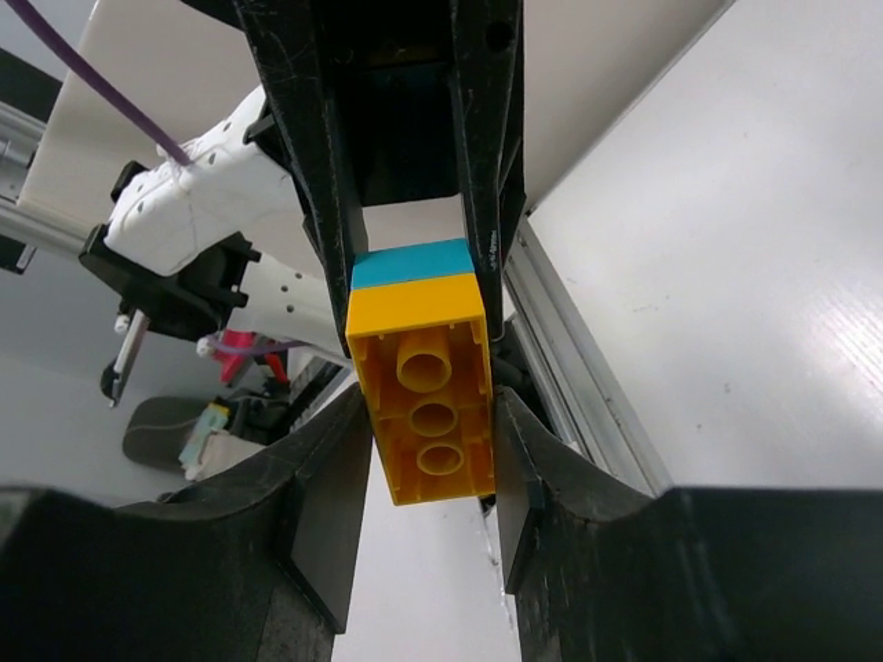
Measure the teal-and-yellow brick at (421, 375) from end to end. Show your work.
True size ≈ 7.3 cm
Opposite edges: (406, 247), (436, 499)
Apparent size = √((436 − 406)² + (499 − 247)²) = 254 px
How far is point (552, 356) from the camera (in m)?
0.637
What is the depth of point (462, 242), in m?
0.152
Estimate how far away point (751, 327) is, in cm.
46.6
